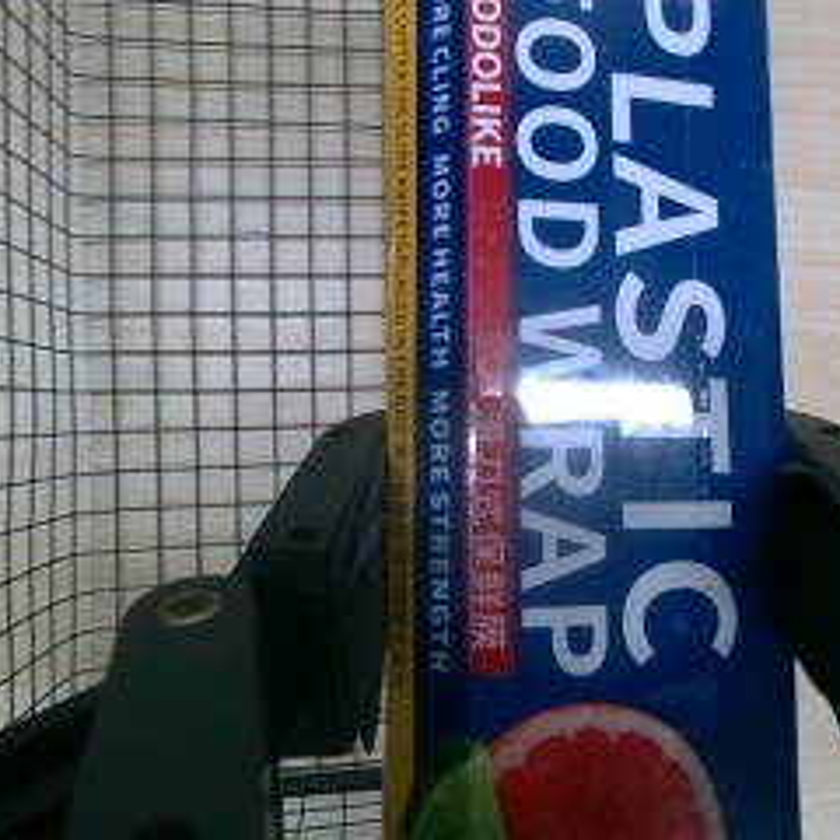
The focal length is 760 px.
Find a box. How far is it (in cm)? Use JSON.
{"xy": [593, 712], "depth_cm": 8.1}
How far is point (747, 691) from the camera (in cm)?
8.6
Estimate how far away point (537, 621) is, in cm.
8.1
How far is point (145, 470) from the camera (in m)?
0.25
